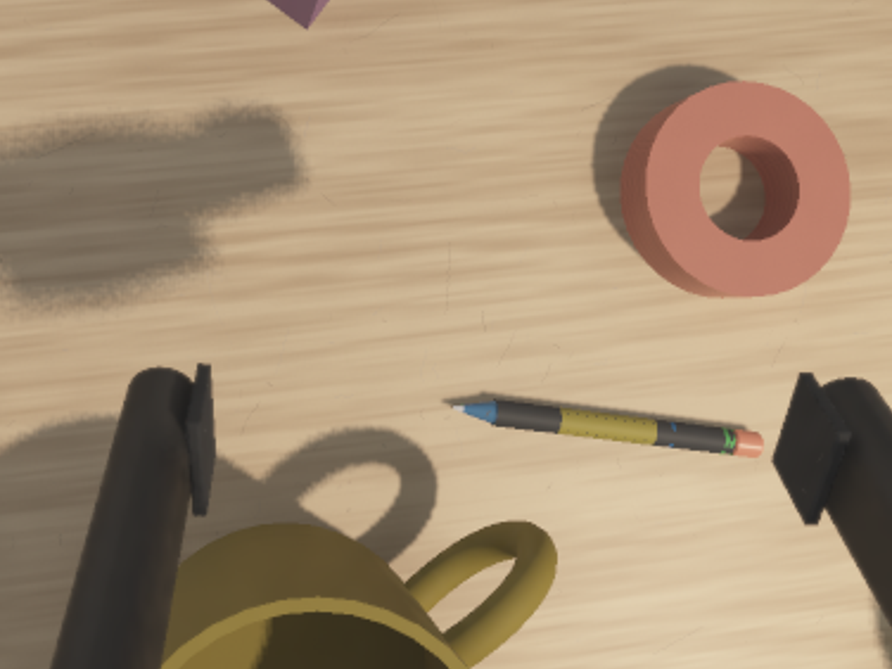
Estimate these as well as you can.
The gripper tips — how far from the pen at pixel (x=615, y=428)? Say it as you would aloud.
fifteen centimetres

whats the distance to the roll of tape at pixel (x=784, y=169) from the gripper fingers
Say it as you would aloud.
nineteen centimetres

Figure out whether the spot at (x=245, y=124) lies left or right of the hand.
left

Find the left/right offset of the spot at (x=665, y=504) relative to the tips of the gripper. Say it as you would aloud.
seven centimetres right

What's the along-axis gap between the gripper tips and the spot at (x=245, y=124)? Say it as you would aloud.
fifteen centimetres

How much does the wrist need to advance for the fingertips to be even with the spot at (x=665, y=504)? Say it as you would aloud.
nine centimetres

